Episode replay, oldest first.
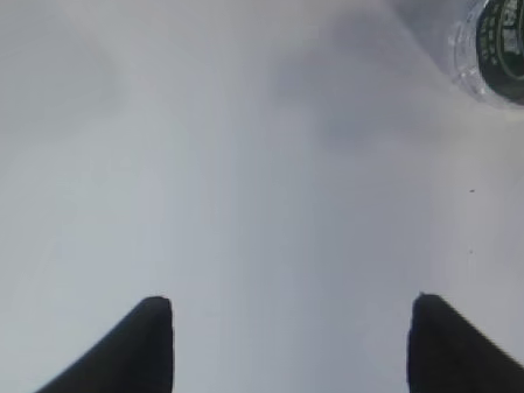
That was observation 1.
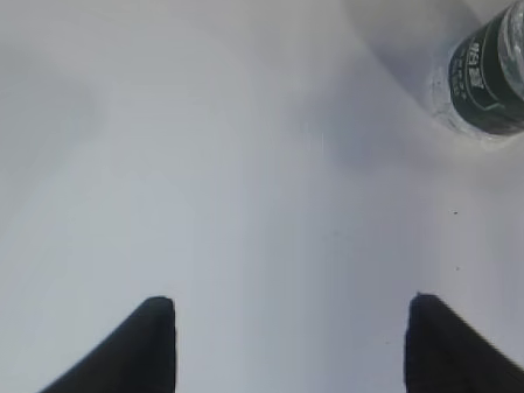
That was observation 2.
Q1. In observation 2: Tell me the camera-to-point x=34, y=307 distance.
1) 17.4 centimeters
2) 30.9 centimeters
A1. 2

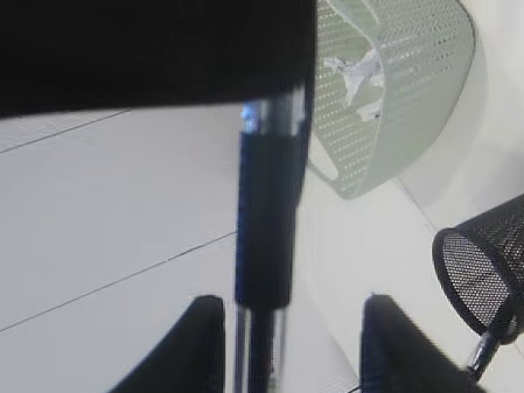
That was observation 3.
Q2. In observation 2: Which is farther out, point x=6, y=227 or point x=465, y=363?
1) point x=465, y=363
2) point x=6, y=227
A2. 2

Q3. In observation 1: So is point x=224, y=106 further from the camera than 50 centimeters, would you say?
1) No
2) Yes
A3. 1

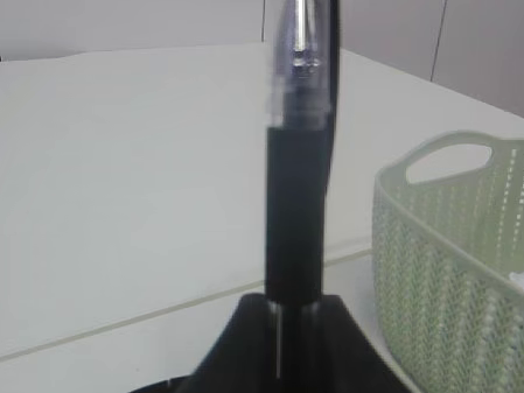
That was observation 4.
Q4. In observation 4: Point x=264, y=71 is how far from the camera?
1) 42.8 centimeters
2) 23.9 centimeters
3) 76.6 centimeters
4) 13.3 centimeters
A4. 3

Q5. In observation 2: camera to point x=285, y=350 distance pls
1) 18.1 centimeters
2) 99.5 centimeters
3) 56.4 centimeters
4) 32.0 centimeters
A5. 4

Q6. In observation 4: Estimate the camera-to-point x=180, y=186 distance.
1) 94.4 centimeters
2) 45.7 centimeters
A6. 2

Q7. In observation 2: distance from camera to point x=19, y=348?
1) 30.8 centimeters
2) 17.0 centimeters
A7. 1

